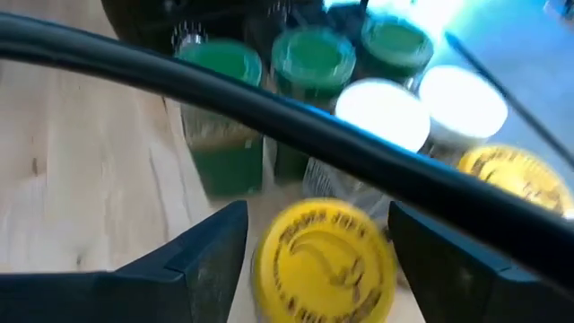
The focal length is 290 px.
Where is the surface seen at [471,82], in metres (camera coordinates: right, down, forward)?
(0.096, -0.043, 0.153)

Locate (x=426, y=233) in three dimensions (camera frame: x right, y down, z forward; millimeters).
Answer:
(38, 20, 80)

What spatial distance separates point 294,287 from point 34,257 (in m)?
0.247

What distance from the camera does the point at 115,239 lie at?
24.0 cm

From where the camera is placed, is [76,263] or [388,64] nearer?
[388,64]

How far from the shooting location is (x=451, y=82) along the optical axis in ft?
0.495

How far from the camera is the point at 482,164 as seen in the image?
0.122 m

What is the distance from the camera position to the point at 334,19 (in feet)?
0.703

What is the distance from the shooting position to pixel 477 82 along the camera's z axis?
153 mm

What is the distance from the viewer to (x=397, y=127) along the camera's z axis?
132 mm

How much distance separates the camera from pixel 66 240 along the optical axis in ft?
0.772

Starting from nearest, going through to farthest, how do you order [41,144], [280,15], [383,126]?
[383,126] < [280,15] < [41,144]

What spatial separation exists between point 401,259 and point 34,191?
30.7cm

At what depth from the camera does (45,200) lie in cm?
25.0

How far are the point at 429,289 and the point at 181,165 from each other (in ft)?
0.822

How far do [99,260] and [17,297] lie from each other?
238mm

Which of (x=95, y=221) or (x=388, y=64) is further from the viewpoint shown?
(x=95, y=221)

